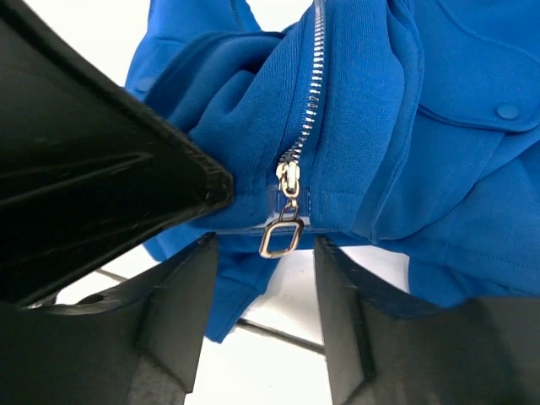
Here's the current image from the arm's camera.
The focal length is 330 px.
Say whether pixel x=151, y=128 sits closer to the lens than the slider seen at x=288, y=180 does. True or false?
True

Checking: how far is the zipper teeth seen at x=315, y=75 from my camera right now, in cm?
~12.0 cm

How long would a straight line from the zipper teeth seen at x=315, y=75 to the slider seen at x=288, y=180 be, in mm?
~39 mm

